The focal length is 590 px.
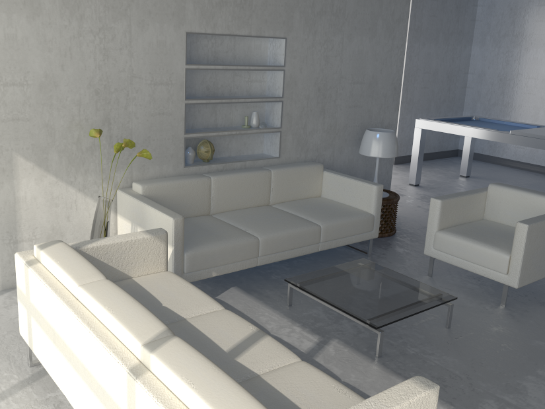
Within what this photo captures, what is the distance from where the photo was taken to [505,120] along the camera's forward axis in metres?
7.35

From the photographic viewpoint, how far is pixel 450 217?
4.36m

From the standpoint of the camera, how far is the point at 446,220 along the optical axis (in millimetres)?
4333

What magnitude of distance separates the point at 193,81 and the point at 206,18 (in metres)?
0.52

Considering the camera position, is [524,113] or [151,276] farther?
[524,113]

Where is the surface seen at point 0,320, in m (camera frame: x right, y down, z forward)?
(-1.58, 0.67, 3.37)

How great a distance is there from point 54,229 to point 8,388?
1356 mm

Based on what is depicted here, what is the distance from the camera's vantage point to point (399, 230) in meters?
5.47

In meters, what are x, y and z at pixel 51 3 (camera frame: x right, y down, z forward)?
(-1.35, -1.22, 3.53)

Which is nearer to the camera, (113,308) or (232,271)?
(113,308)

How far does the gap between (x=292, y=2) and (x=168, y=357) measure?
354 cm

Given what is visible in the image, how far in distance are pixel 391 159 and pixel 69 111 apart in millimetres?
3301

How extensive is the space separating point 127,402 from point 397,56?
4.53 metres

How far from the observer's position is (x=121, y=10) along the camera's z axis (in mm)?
3810

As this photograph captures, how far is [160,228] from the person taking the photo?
3.28 m

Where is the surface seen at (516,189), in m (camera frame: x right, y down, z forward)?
(1.82, -0.11, 4.40)

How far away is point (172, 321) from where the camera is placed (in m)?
2.71

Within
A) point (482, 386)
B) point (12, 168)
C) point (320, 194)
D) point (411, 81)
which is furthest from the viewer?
point (411, 81)

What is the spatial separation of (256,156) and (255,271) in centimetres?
110

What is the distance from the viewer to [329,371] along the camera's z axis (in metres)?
3.05

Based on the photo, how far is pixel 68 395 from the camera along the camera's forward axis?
7.90 ft

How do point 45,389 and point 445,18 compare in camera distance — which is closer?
point 45,389

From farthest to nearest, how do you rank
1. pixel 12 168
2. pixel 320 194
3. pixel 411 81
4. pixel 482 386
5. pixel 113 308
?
pixel 411 81 > pixel 320 194 > pixel 12 168 > pixel 482 386 > pixel 113 308
